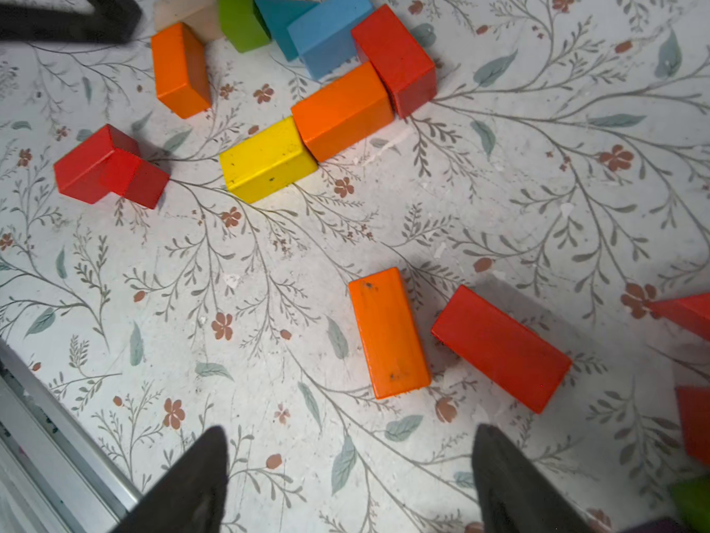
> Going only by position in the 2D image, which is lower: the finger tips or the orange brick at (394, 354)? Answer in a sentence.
The finger tips are lower in the 2D image.
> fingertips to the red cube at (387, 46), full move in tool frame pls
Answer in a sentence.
The fingertips will meet the red cube at (387, 46) after a gripper-frame move of 1.8 cm right, 9.4 cm up and 19.4 cm forward.
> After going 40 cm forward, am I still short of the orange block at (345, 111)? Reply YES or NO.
NO
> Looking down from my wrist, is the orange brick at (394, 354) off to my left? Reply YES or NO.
NO
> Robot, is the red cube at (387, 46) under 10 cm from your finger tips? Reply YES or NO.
NO
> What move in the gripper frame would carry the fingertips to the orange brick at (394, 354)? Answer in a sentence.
Using the gripper's own axes, the move from the fingertips to the orange brick at (394, 354) is 1.9 cm right, 4.0 cm down and 7.8 cm forward.
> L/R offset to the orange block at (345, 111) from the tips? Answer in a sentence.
The left/right gap between the gripper fingers and the orange block at (345, 111) measures 0.9 cm left.
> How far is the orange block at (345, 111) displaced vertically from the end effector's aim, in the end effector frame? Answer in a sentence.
From the hand camera's perspective, the orange block at (345, 111) is offset from the gripper centerline by 5.9 cm up.
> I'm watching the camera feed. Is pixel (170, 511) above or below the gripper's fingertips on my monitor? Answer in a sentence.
Pixel (170, 511) appears below the gripper's fingertips in the picture.
